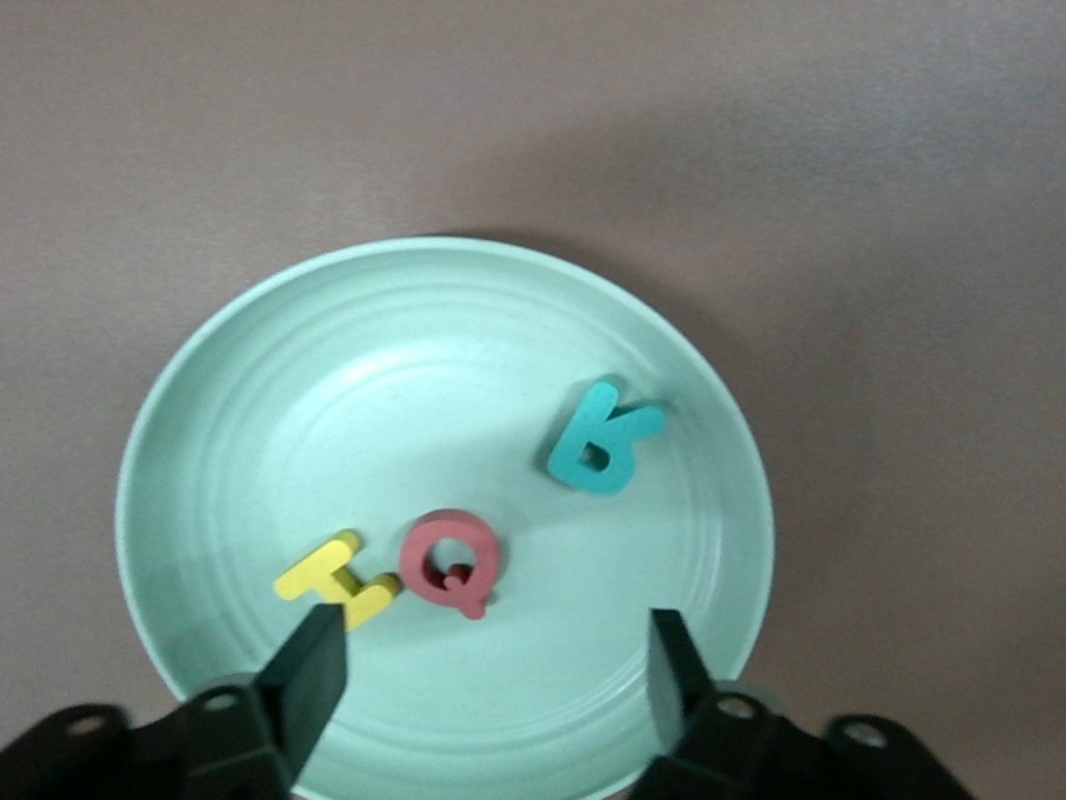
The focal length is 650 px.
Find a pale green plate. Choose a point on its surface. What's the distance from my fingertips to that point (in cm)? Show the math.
Where the fingertips would meet: at (497, 651), depth ~ 16.4 cm
Pale green plate: at (393, 382), depth ~ 20.4 cm
Forward = object depth - fingertip depth = 20.4 - 16.4 = 4.0 cm
Right of the fingertips ~ -3.5 cm
Down from the fingertips ~ -7.0 cm
Straight-line distance = sqrt(forward**2 + right**2 + down**2) = sqrt(4.0**2 + (-3.5)**2 + (-7.0)**2) = 8.8 cm
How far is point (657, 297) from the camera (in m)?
0.204
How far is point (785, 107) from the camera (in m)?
0.189
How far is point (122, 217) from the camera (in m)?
0.194
